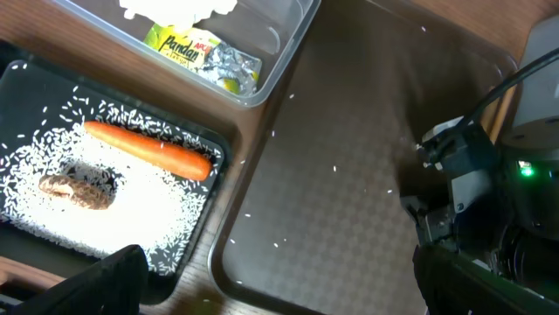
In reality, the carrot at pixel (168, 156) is 2 cm wide.
